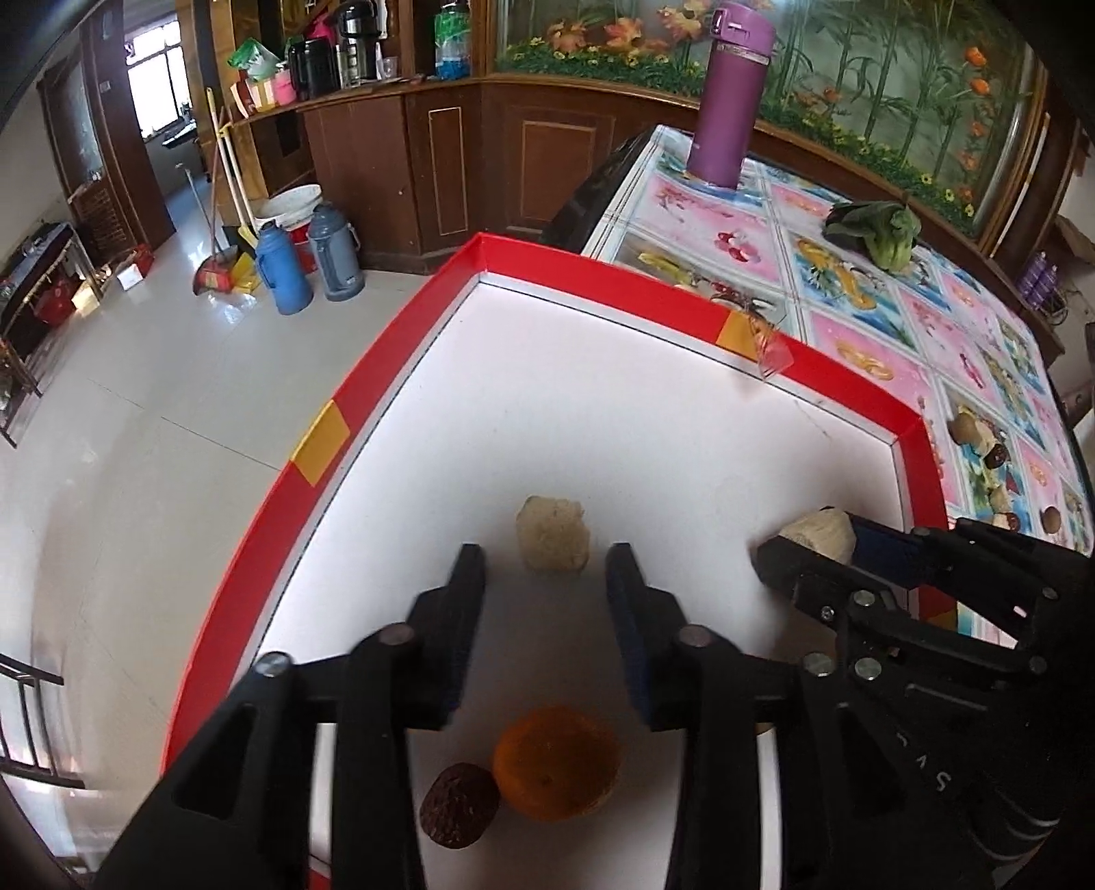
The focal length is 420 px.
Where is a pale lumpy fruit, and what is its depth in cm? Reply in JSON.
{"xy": [551, 532], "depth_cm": 12.2}
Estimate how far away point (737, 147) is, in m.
0.325
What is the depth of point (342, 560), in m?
0.124
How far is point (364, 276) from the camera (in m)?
1.413
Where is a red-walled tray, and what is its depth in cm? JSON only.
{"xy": [603, 274], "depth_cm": 18.1}
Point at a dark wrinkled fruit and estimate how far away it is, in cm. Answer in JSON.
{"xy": [457, 805], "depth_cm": 7.7}
